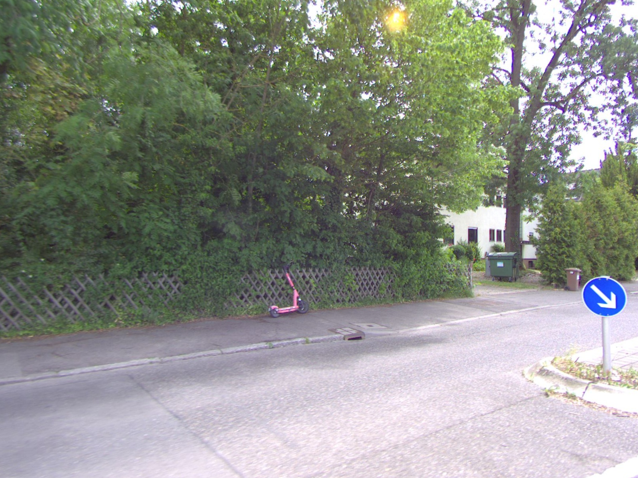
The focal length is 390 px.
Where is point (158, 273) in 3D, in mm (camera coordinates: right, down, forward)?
(-3297, 685, 8015)

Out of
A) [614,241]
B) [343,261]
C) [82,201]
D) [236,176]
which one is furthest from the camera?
[614,241]

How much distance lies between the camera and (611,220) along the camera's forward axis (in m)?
21.0

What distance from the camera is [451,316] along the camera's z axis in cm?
982

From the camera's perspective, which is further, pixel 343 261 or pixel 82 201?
pixel 343 261

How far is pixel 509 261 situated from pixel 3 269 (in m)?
19.8

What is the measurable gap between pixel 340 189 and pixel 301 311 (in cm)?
355

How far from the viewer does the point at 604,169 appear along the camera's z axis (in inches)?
1320

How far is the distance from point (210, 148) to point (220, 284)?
9.31ft

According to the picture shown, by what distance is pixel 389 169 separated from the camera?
1254 centimetres

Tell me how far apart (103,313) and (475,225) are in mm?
28514

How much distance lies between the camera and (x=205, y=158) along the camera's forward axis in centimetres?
857

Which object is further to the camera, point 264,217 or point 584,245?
point 584,245

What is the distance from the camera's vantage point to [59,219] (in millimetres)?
7104

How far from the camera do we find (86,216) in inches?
287

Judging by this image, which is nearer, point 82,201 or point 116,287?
point 82,201

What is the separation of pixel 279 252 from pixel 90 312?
4.80m

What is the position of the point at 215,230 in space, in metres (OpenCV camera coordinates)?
(-2.94, -0.23, 11.17)

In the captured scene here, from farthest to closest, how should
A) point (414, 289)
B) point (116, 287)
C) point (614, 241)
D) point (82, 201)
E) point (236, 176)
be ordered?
point (614, 241), point (414, 289), point (236, 176), point (116, 287), point (82, 201)

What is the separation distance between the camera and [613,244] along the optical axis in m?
21.4

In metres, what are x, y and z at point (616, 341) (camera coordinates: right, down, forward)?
(4.80, 1.60, 6.43)

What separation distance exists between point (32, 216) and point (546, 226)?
19451 mm

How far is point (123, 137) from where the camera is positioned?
7398mm
